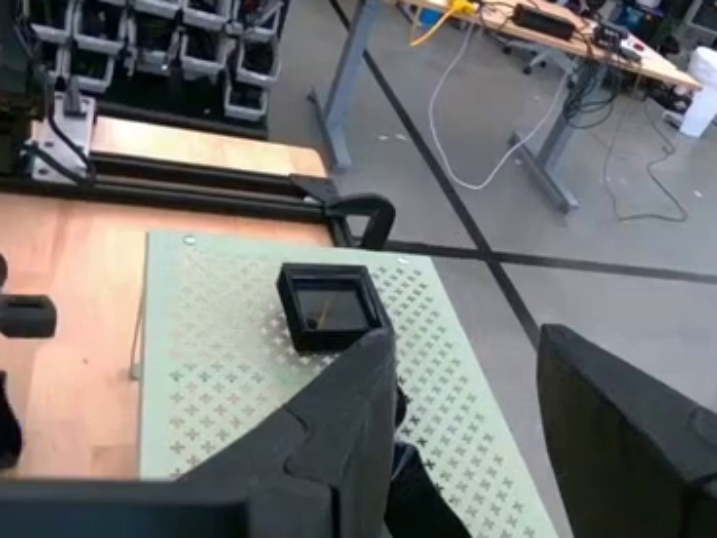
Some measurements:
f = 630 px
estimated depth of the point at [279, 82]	9.5 feet
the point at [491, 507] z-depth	1.2 feet
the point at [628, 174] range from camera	11.4 feet
